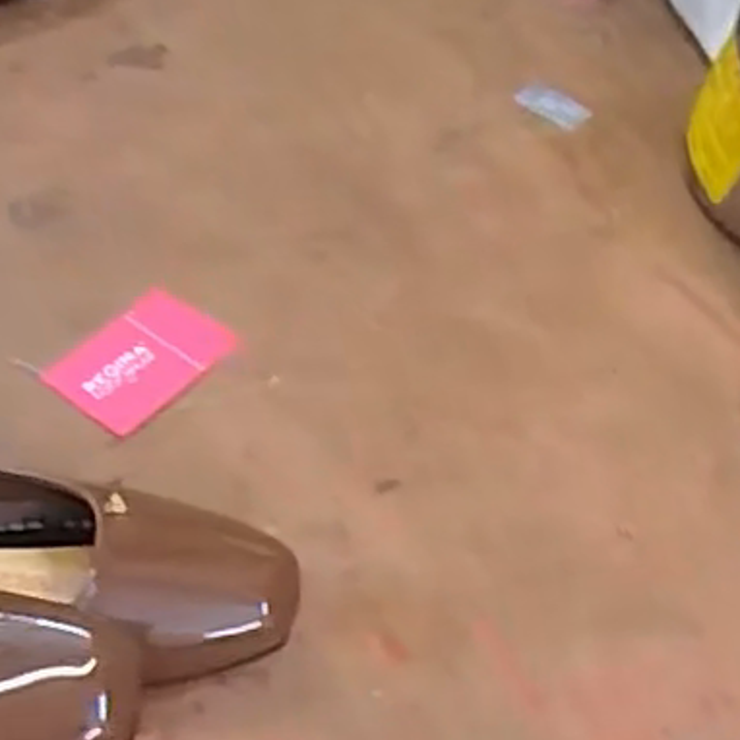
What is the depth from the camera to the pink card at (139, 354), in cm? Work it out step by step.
Edges: (78, 411), (203, 312)
Actual size across the line of sight ≈ 7.3 cm
Size in the image = √((203 - 78)² + (411 - 312)²) = 159 px
Focal length ≈ 1280 px
Distance from the camera = focal length × actual size / size in the image = 1280 × 7.3 / 159 = 58.8 cm
